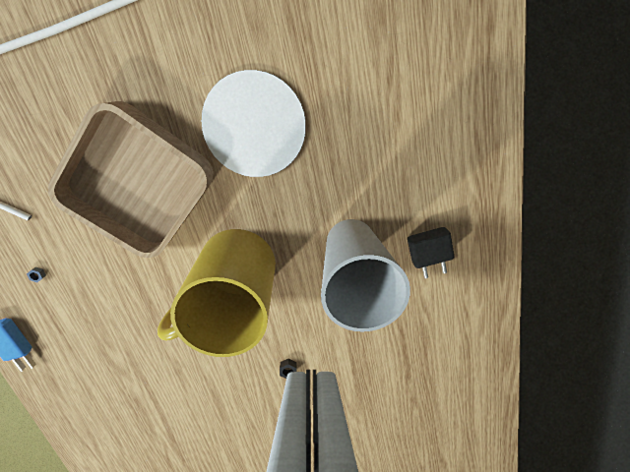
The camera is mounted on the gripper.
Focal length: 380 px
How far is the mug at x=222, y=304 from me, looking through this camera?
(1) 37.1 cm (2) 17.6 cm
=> 1
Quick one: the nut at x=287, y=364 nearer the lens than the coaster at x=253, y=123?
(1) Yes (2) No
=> 2
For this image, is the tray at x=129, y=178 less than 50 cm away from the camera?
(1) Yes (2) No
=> 1
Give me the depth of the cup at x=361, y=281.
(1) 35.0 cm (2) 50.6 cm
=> 1
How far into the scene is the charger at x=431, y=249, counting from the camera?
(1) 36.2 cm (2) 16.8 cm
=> 1
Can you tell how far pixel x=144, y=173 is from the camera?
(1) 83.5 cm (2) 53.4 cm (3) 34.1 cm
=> 3
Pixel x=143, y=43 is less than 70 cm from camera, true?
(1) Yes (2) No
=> 1
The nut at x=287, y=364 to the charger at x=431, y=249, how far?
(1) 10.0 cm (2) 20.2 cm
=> 2
